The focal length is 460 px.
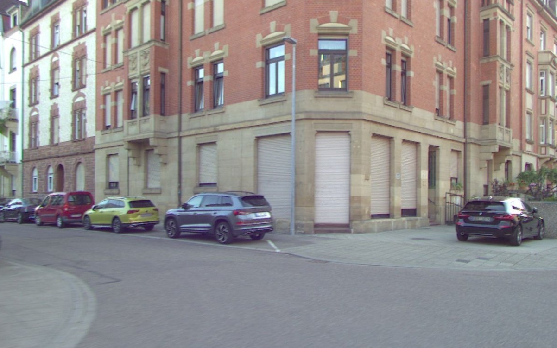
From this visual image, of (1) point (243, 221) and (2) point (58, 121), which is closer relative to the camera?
(1) point (243, 221)

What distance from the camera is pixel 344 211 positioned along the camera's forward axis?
58.9 feet

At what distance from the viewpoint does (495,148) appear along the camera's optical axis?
85.4ft

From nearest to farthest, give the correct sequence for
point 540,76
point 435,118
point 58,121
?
point 435,118 < point 58,121 < point 540,76

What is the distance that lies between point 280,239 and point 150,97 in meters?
11.1

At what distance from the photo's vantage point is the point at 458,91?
982 inches

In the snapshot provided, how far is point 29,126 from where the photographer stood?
115ft

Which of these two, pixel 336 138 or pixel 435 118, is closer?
pixel 336 138

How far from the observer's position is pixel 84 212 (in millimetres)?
20872

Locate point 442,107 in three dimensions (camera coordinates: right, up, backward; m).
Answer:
(8.09, 3.16, -23.73)

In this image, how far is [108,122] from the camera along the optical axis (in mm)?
27397

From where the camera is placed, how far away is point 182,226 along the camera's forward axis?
16.2 meters

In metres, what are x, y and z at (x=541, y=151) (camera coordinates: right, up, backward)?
(19.21, 1.57, -35.66)

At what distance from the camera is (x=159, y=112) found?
22.7 metres

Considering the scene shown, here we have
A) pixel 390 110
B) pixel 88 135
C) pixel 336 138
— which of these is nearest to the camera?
pixel 336 138

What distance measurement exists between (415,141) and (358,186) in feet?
17.5

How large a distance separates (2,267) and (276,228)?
1083cm

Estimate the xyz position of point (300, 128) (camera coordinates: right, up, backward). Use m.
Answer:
(0.80, 1.67, -17.83)

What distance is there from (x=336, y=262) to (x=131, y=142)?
16449 mm

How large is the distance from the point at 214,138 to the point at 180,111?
275cm

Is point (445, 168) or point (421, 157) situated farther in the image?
point (445, 168)

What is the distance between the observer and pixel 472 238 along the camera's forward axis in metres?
15.5

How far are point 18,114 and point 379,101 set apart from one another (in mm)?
30655
